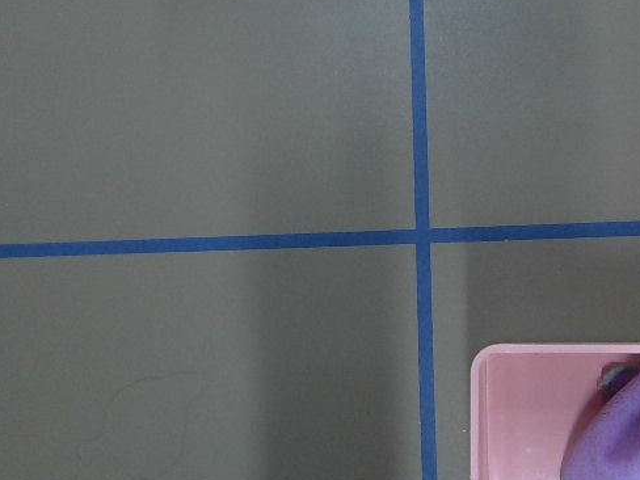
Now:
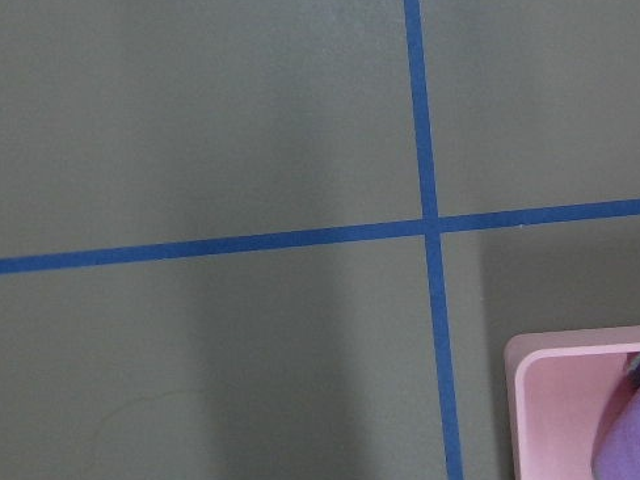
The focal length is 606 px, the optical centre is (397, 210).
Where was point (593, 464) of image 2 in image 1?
[561, 474]
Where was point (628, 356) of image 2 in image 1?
[602, 370]
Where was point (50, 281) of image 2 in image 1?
[81, 265]
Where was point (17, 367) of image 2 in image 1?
[46, 340]
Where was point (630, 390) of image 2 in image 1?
[600, 403]
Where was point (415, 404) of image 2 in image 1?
[396, 402]
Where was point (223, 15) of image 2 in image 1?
[250, 38]
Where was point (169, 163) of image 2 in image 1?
[193, 166]
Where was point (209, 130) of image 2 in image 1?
[229, 139]
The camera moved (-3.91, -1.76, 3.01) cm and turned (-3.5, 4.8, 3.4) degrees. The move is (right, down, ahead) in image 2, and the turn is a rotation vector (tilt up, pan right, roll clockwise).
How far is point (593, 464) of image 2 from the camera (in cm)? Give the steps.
Match in image 1: (561, 474)
Lens distortion: small
With the camera's turn undone = (561, 474) rotated by (3.5, -4.8, -3.4) degrees = (518, 418)
Parallax in x = 518 − 593 = -75 px
Pixels from centre = 518 − 397 = 121 px
Depth = (focal length × move right − pixels from centre × move ahead) ÷ parallax = (606 × (-3.91) − 121 × 3.01) ÷ (-75) = (-2369.46 − 364.21) ÷ (-75) = -2733.67 ÷ (-75) = 36.4 cm
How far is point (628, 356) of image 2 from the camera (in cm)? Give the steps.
Match in image 1: (602, 370)
Lens distortion: small
With the camera's turn undone = (602, 370) rotated by (3.5, -4.8, -3.4) degrees = (552, 317)
Parallax in x = 552 − 628 = -76 px
Pixels from centre = 552 − 397 = 155 px
Depth = (focal length × move right − pixels from centre × move ahead) ÷ parallax = (606 × (-3.91) − 155 × 3.01) ÷ (-76) = (-2369.46 − 466.55) ÷ (-76) = -2836.01 ÷ (-76) = 37.3 cm
